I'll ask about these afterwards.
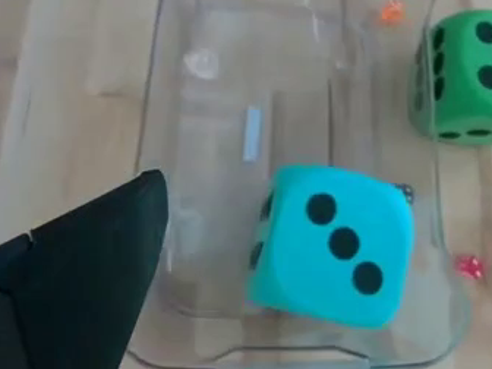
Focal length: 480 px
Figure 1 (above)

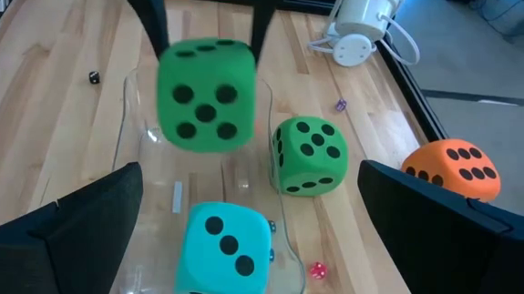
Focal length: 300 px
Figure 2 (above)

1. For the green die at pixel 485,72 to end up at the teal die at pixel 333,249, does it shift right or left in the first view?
left
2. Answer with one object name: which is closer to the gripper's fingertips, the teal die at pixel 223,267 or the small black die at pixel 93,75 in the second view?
the teal die
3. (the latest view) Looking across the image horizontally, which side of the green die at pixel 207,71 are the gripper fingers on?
right
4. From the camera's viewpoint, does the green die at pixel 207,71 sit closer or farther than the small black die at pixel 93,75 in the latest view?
closer
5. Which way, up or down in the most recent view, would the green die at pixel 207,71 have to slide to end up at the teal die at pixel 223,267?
down
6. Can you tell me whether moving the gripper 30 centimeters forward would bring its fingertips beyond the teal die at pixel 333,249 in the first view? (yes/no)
yes
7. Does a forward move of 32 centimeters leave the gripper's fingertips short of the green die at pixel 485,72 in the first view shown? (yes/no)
no
